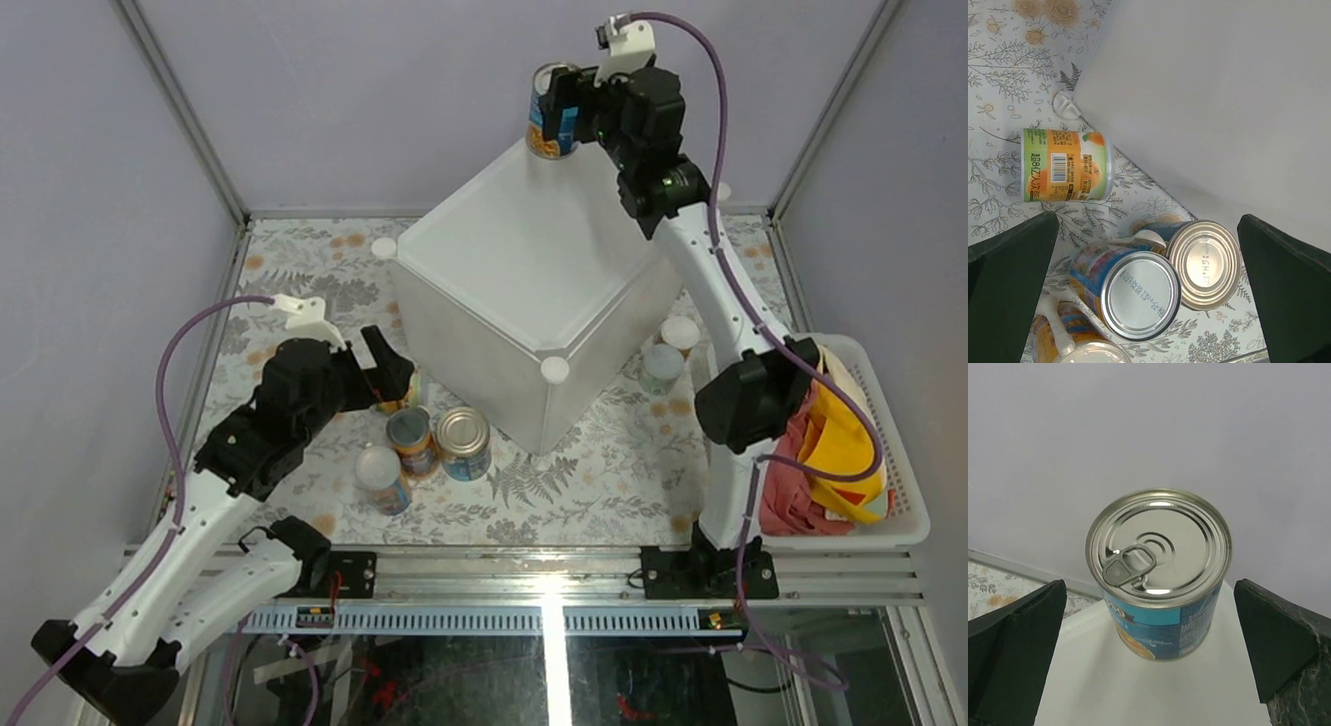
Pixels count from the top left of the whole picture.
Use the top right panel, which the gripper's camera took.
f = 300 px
Question: fingertips to the orange can at column 1066, row 164, forward component along the gripper's axis only?
Answer: It's 110 mm.

Question: is the orange can at column 1066, row 164 more right than the gripper fingers
Answer: No.

Question: For alignment with the white-lidded can at column 1084, row 351, would you move the gripper left or right?
Answer: For the white-lidded can at column 1084, row 351, it's left.

